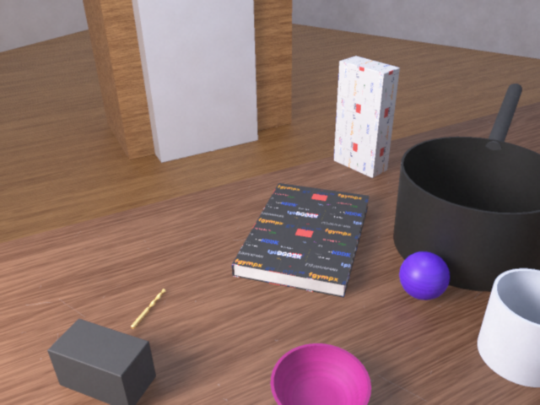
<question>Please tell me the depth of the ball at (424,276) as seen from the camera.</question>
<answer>57.4 cm</answer>
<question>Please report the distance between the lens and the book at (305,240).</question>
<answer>67.8 cm</answer>
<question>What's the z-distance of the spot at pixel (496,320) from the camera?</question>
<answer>49.8 cm</answer>
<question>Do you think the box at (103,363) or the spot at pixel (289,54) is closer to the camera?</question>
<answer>the box at (103,363)</answer>
